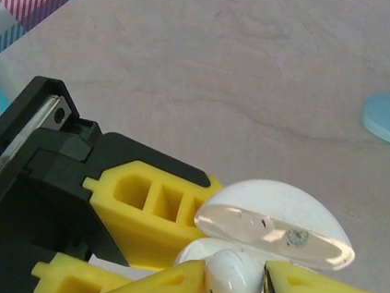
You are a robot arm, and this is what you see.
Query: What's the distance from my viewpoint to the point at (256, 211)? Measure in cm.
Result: 9.5
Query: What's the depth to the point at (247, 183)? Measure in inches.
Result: 4.0
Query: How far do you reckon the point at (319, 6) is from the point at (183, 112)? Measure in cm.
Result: 22.3
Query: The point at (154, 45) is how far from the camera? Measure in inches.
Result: 19.1
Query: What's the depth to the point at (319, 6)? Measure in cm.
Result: 44.5
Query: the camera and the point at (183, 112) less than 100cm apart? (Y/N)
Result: Y
